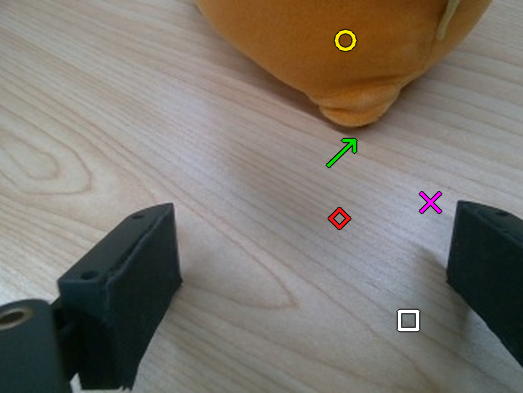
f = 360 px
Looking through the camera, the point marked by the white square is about 9.9cm away.
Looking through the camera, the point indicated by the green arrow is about 12.9cm away.
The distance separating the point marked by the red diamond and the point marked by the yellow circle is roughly 5.3cm.
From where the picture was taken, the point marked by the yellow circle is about 9.6cm away.
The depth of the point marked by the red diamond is 11.5cm.
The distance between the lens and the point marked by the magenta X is 11.6cm.
